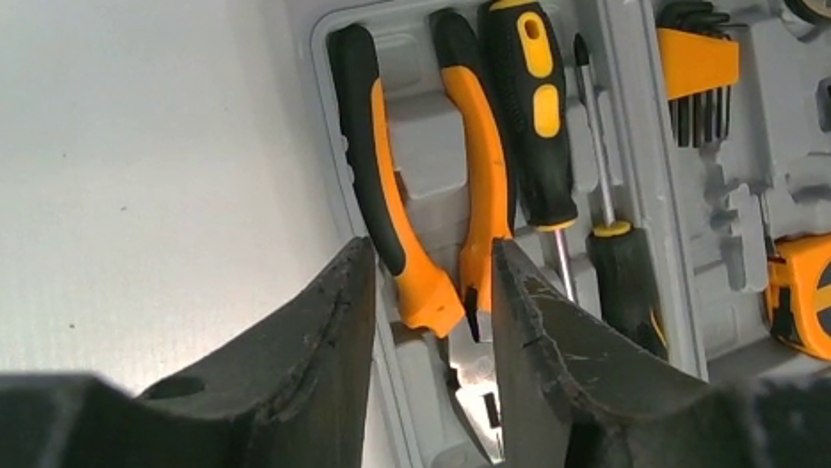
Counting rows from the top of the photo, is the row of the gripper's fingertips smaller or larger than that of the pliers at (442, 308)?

smaller

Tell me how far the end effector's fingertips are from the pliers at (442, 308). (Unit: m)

0.091 m

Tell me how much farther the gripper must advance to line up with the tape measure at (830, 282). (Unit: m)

0.073 m

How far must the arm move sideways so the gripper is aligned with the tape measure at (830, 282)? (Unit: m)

0.172 m right

